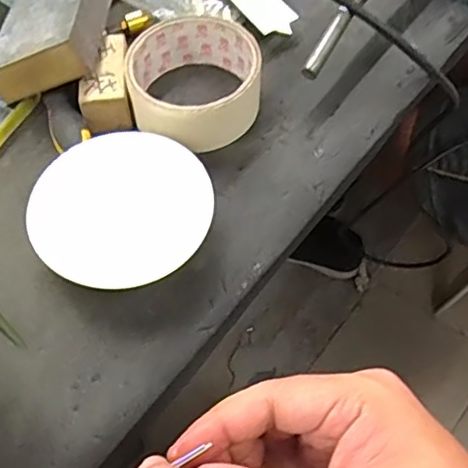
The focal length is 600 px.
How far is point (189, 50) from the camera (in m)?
0.370
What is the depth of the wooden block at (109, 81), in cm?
39.7
